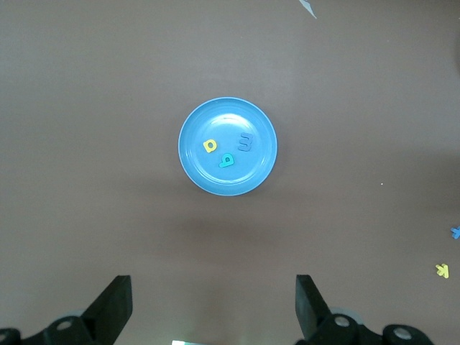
Before I do anything, I need to know how wide the blue plate is. Answer in inches.
7.8
What's the distance from my viewpoint to the blue plate? Answer in inches.
22.5
